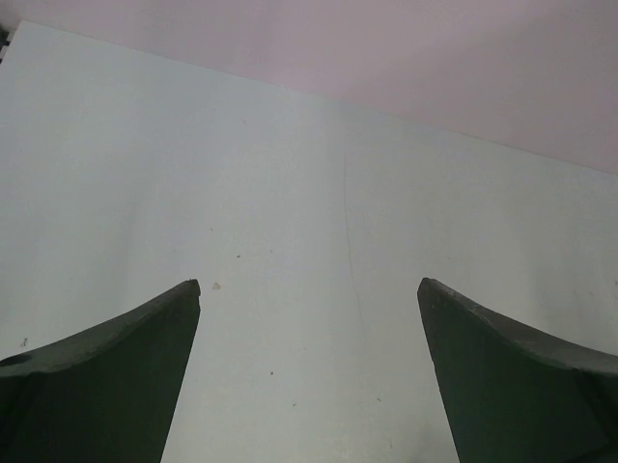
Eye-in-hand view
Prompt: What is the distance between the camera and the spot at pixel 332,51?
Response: 48.8 centimeters.

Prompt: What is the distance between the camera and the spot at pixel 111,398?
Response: 8.4 centimeters.

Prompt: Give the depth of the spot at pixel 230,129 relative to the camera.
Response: 49.5 centimeters.

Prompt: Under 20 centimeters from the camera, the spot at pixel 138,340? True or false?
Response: True.

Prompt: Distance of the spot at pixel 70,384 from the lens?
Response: 7.0 centimeters.

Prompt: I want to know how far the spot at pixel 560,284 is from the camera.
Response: 59.3 centimeters.

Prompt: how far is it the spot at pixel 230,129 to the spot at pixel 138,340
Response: 43.6 centimeters.

